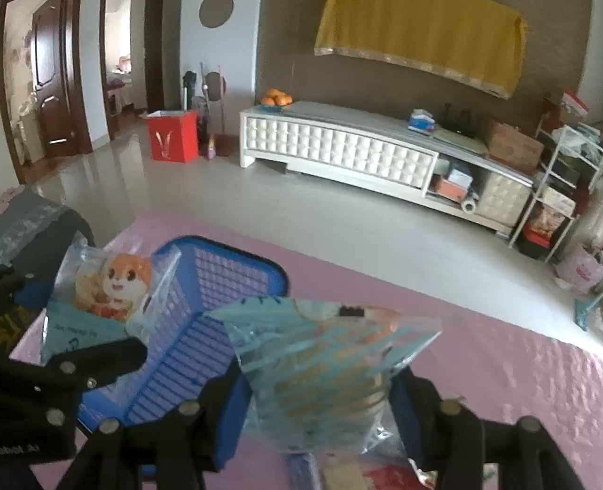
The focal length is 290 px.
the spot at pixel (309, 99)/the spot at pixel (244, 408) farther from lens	the spot at pixel (309, 99)
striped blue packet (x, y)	(327, 363)
